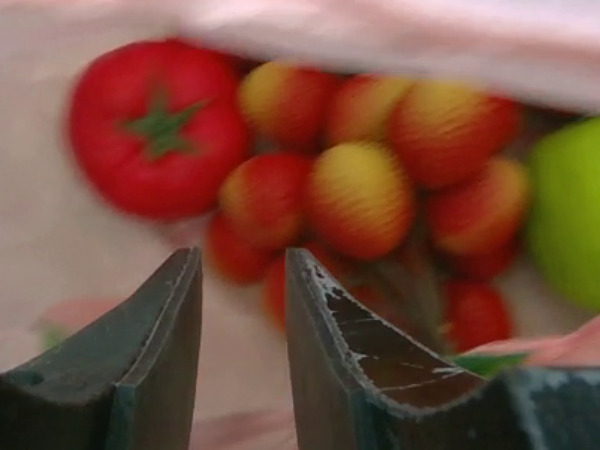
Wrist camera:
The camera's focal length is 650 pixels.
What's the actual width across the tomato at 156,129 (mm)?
73 mm or so.
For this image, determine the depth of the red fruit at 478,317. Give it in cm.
23.5 cm or so.
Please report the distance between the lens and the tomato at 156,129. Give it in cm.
Close to 26.7 cm.
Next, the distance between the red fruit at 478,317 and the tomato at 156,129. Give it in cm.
I'd say 14.4 cm.
